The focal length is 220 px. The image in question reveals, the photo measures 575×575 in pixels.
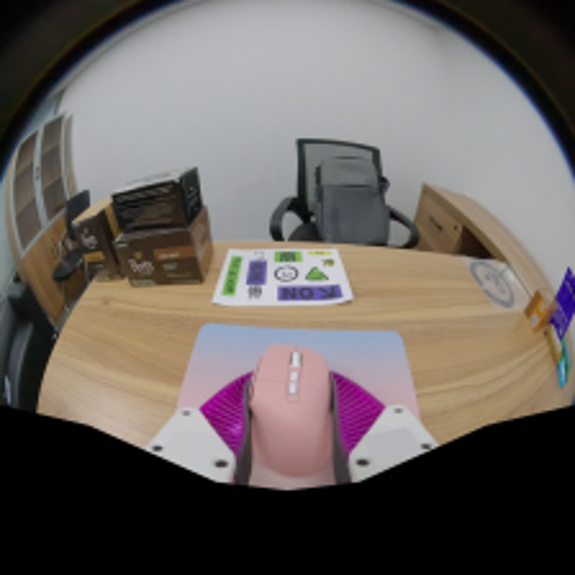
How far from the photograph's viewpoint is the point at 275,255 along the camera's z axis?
1.313 ft

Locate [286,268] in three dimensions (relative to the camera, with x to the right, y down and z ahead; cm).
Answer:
(-0.3, -3.1, 37.2)

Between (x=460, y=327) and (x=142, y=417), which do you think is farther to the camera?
(x=460, y=327)

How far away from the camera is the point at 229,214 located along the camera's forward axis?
1.54 m

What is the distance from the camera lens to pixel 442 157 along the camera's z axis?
1144mm

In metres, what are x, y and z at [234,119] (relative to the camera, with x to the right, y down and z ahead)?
(-0.333, -1.052, 1.085)

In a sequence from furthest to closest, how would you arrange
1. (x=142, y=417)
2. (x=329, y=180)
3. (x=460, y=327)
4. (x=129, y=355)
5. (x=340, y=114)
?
(x=340, y=114) > (x=329, y=180) > (x=460, y=327) > (x=129, y=355) > (x=142, y=417)

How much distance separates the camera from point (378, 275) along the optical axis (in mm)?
365

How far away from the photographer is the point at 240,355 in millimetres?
248

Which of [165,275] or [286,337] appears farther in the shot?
[165,275]

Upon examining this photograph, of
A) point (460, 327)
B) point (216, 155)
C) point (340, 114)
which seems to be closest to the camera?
point (460, 327)

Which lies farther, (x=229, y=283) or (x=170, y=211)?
(x=229, y=283)

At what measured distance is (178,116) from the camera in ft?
3.33

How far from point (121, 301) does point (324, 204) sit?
81.7 centimetres

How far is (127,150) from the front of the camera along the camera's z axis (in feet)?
3.60

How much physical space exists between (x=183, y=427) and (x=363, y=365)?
21.2 centimetres

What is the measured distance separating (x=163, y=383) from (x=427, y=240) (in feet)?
4.21

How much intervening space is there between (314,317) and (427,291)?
213mm

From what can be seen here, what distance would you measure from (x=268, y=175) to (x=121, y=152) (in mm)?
1218

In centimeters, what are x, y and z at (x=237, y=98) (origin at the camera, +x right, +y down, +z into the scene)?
(-31.2, -116.3, 98.3)

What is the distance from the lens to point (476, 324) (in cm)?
27.5

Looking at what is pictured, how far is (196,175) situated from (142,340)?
250 millimetres

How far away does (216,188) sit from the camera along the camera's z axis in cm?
140.5
